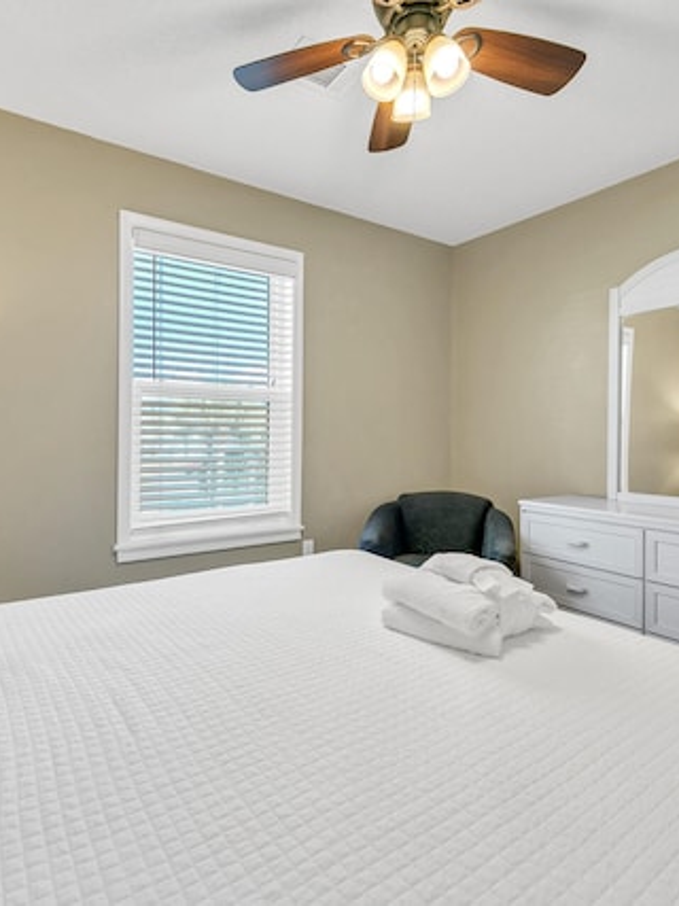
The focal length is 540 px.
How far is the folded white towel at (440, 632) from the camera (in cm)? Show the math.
Opposite edges: (381, 615), (502, 647)
Real size ≈ 29.9 cm
Size in pixels = √((502 − 381)² + (647 − 615)²) = 125 px
Distance from the camera = focal length × real size / size in pixels = 540 × 29.9 / 125 = 129.2 cm
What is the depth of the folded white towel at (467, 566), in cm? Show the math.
Opposite edges: (426, 559), (514, 576)
Real size ≈ 25.2 cm
Size in pixels = √((514 − 426)² + (576 − 559)²) = 90 px
Distance from the camera = focal length × real size / size in pixels = 540 × 25.2 / 90 = 151.2 cm
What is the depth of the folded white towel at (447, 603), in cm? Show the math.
Opposite edges: (391, 577), (496, 623)
Real size ≈ 27.8 cm
Size in pixels = √((496 − 391)² + (623 − 577)²) = 115 px
Distance from the camera = focal length × real size / size in pixels = 540 × 27.8 / 115 = 130.5 cm
